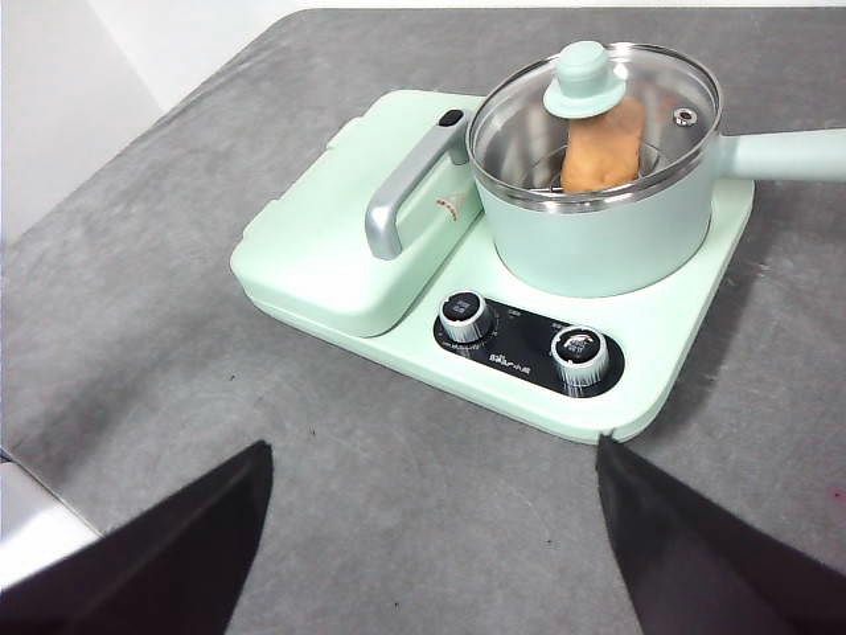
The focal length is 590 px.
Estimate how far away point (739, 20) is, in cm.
64.7
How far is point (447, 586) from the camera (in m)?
0.365
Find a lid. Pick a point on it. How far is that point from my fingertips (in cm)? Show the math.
Where the fingertips would meet: at (438, 458), depth ≈ 12.3 cm
Lid: at (598, 111), depth ≈ 35.7 cm
Forward = object depth − fingertip depth = 35.7 − 12.3 = 23.4 cm
Right of the fingertips ≈ 9.7 cm
Down from the fingertips ≈ -15.1 cm
Distance = √(forward² + right² + down²) = √(23.4² + 9.7² + (-15.1)²) = 29.5 cm
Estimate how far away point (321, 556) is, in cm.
39.9
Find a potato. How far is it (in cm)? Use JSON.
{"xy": [602, 147], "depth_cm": 37.4}
